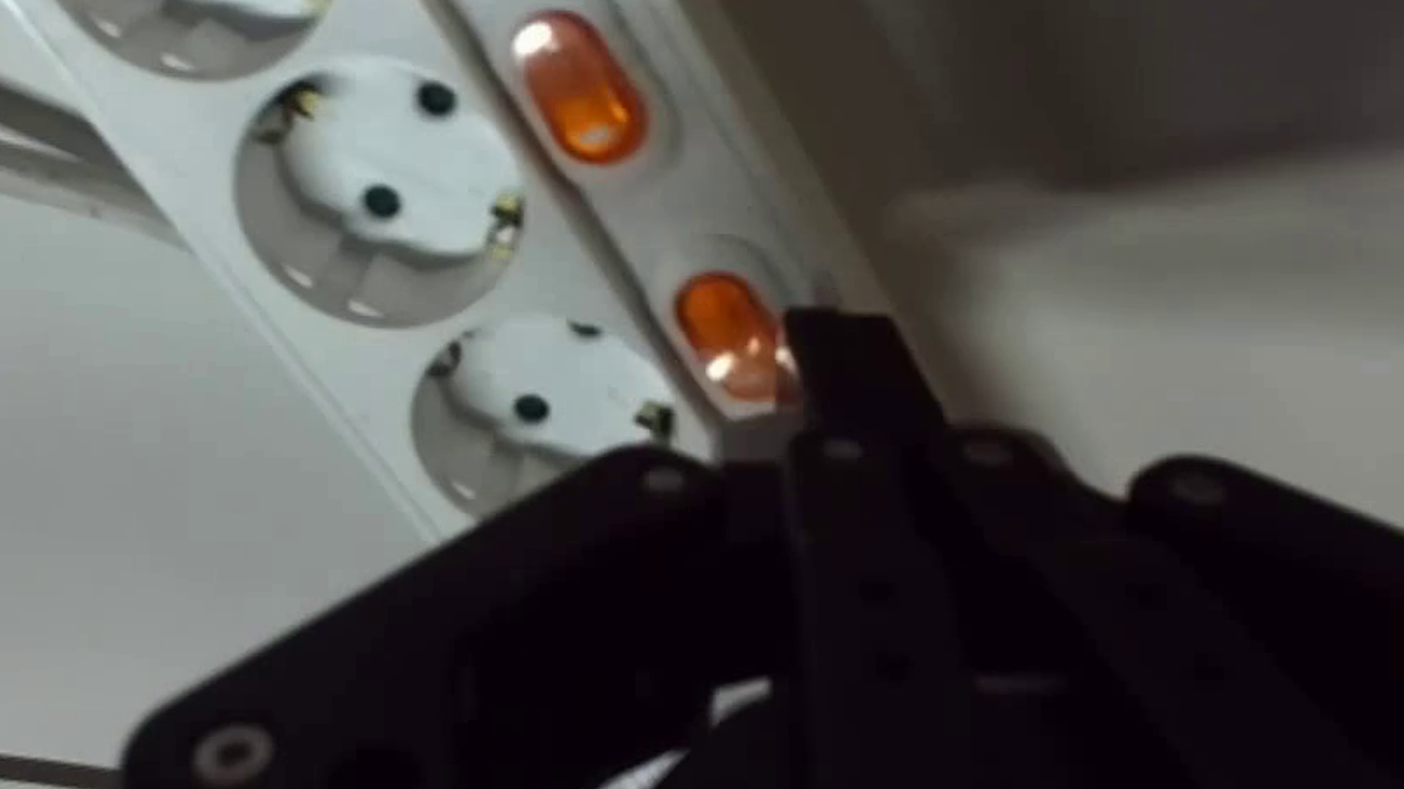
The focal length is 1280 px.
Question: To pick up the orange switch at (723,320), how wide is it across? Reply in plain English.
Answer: The physical width of the orange switch at (723,320) comes out to 0.5 in.

